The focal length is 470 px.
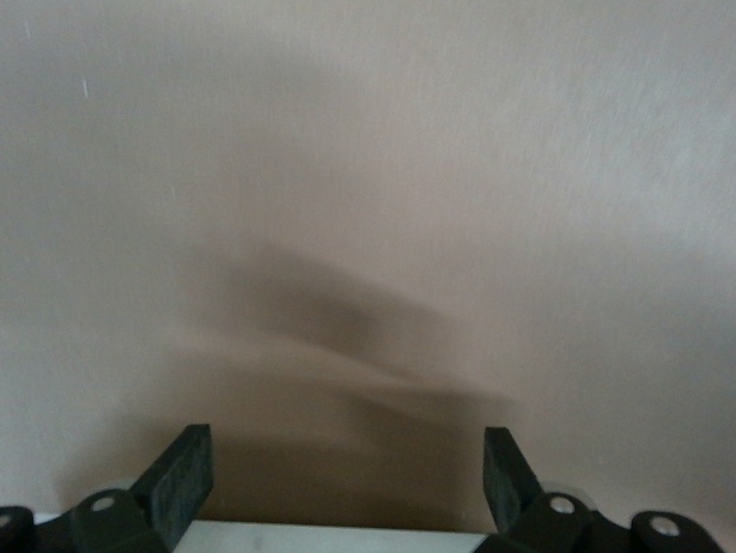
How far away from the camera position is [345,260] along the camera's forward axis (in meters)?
0.189

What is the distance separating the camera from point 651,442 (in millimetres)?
214

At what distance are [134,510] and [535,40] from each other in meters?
0.183

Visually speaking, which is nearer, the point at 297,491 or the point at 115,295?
the point at 115,295

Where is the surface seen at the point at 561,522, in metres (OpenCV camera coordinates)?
(0.042, 0.054, 0.099)

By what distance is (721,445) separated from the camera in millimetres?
212

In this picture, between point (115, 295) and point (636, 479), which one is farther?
point (636, 479)

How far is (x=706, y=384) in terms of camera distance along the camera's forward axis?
0.659 ft

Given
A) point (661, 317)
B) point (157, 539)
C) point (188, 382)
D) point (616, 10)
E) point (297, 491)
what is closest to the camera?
point (157, 539)

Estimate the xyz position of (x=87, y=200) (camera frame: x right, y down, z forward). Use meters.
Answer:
(-0.111, -0.030, 0.185)

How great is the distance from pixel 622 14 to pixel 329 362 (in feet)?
0.561

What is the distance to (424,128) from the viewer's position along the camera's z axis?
0.169m

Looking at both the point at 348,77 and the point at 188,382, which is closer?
the point at 348,77

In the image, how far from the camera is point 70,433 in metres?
0.228

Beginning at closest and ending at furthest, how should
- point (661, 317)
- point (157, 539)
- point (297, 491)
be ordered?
point (157, 539)
point (661, 317)
point (297, 491)

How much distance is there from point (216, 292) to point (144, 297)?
0.104 feet

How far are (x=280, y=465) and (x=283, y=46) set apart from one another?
0.187 meters

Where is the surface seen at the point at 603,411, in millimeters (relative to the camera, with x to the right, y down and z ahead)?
(108, 62, 209)

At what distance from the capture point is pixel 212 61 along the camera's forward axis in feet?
0.542

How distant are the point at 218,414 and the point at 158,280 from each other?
70 mm

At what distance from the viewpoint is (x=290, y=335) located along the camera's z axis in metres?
0.203

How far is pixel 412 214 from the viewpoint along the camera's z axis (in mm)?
181

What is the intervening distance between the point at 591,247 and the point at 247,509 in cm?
21.0
